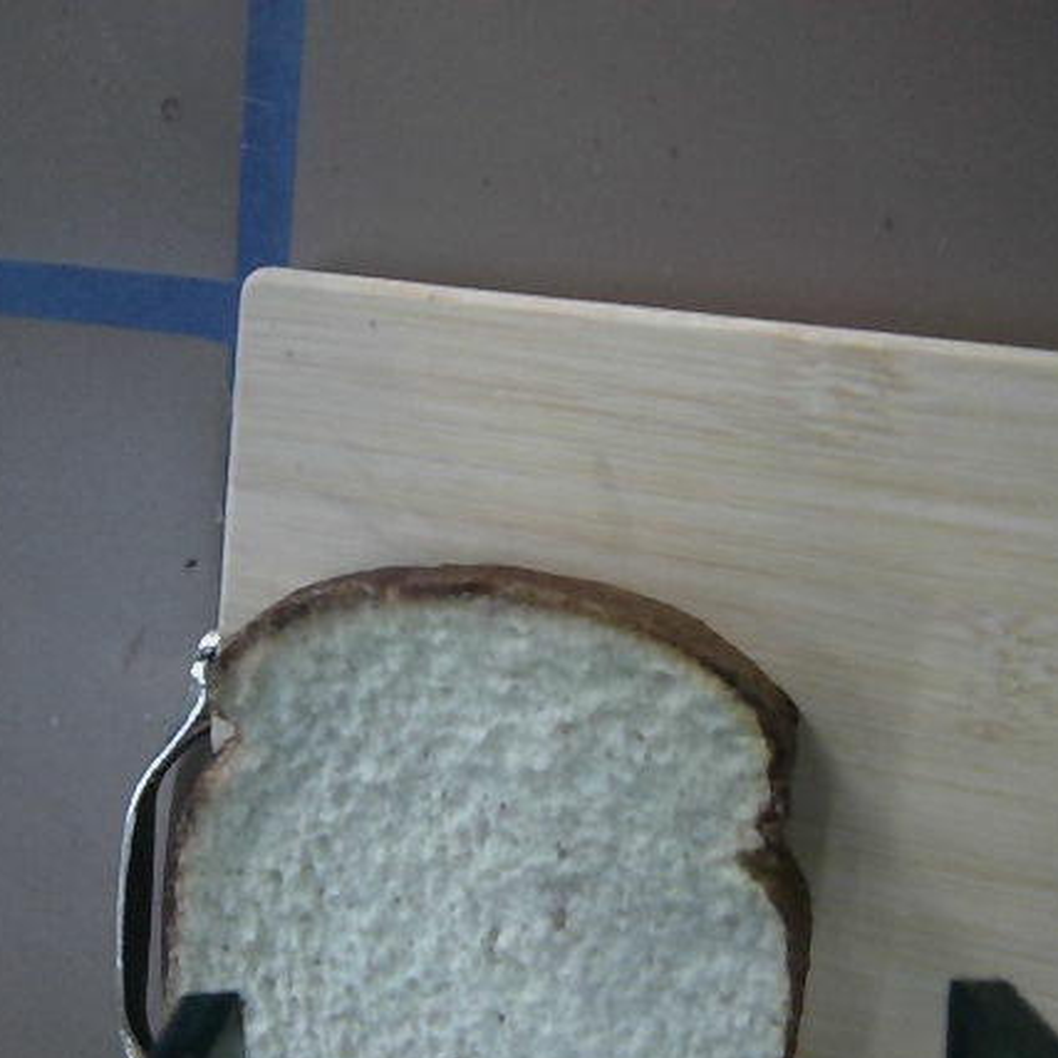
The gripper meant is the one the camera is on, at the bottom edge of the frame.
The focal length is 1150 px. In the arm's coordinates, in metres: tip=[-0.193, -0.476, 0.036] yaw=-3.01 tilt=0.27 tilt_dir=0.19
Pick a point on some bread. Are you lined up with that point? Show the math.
Bread: at (484, 868)
Going straight down, the gripper lands at: (604, 971)
Gap right in the picture ≈ -0.018 m
Gap up in the picture ≈ 0.014 m
Picture right, in the arm's axes = (cos(yaw), sin(yaw)) = (cos(-3.01), sin(-3.01)) = (-0.991, -0.131)
Picture up, in the arm's axes = (-sin(yaw), cos(yaw)) = (0.131, -0.991)
Move = gap right · picture right + gap up · picture up = -0.018 · (-0.991, -0.131) + 0.014 · (0.131, -0.991) = (0.020, -0.012) m
Target = tip + move = (-0.193, -0.476) + (0.020, -0.012) = (-0.173, -0.488) m
Length of the move = √(0.020² + (-0.012)²) = 0.023 m
Lined up (within 0.02 m)? 0.023 ≥ 0.02, so no
